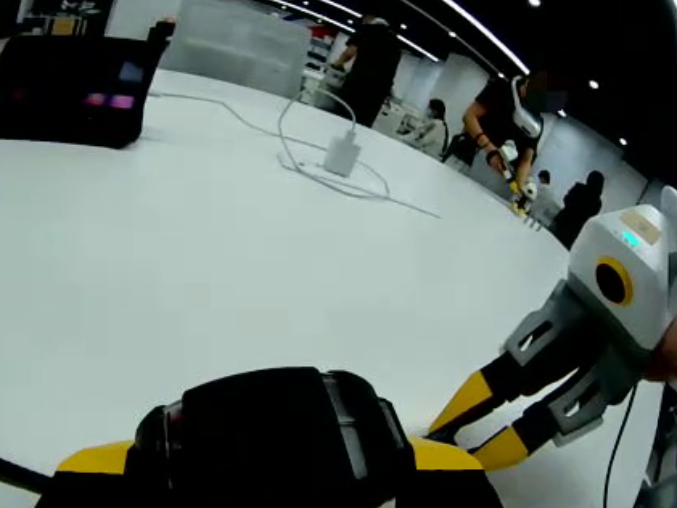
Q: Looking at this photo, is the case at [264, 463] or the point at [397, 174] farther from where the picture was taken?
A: Farther: the point at [397, 174]
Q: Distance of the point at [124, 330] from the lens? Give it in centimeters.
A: The depth is 15.8 cm.
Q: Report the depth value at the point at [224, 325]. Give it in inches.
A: Somewhere near 7.7 in.
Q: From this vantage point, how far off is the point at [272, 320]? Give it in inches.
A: I'd estimate 8.6 in.
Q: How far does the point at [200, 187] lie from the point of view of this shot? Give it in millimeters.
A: Estimated at 315 mm.
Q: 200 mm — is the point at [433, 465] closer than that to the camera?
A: yes
